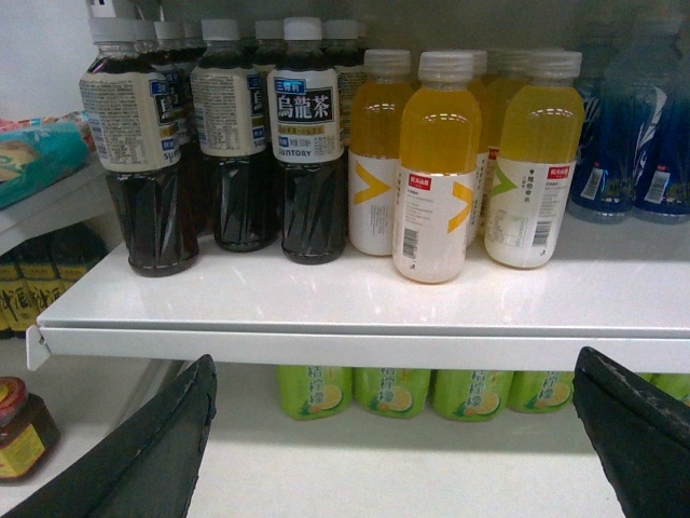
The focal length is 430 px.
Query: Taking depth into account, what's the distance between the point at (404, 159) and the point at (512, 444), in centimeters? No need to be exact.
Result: About 40 cm.
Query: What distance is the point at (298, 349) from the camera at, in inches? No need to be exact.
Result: About 13 in.
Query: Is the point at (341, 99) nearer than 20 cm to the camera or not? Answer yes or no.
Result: No.
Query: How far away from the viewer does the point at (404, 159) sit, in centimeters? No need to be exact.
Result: About 34 cm.
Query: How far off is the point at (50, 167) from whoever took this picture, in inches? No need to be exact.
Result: About 17 in.
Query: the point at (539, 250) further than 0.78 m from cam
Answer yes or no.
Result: No.
